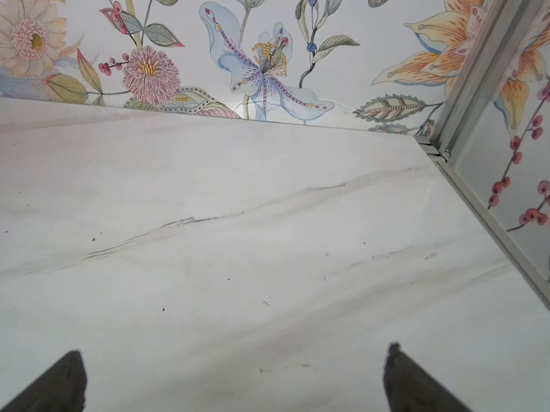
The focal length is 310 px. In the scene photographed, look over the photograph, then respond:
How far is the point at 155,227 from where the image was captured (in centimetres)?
26.5

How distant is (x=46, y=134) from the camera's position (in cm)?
34.7

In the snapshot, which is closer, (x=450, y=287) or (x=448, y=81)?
(x=450, y=287)

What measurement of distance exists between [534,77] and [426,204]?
0.202 metres

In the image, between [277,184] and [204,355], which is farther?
[277,184]

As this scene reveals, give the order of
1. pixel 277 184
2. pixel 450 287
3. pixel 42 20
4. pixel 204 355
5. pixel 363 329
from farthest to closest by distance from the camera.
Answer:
pixel 42 20 → pixel 277 184 → pixel 450 287 → pixel 363 329 → pixel 204 355

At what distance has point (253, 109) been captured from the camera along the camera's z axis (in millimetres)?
496

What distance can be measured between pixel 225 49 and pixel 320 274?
35.1 centimetres

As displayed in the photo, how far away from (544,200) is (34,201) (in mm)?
528

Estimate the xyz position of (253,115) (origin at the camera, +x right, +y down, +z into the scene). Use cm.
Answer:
(-4.0, -14.1, 50.0)

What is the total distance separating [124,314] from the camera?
0.659 feet

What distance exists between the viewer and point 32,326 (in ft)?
0.598

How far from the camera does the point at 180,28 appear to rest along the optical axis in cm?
42.5

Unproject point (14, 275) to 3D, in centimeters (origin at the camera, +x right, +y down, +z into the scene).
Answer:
(-19.7, 4.9, 20.5)

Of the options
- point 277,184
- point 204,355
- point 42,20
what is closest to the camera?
point 204,355

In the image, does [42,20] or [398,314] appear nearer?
[398,314]

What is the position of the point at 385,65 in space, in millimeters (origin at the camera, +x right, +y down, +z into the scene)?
(157, -195, 468)

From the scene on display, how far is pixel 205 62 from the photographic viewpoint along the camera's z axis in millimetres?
453

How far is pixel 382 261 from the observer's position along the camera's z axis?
27.9 cm

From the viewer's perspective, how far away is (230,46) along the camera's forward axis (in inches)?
17.47

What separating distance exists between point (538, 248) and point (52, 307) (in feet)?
1.546

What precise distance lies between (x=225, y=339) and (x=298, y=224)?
0.416 ft

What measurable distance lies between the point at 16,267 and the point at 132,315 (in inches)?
4.08
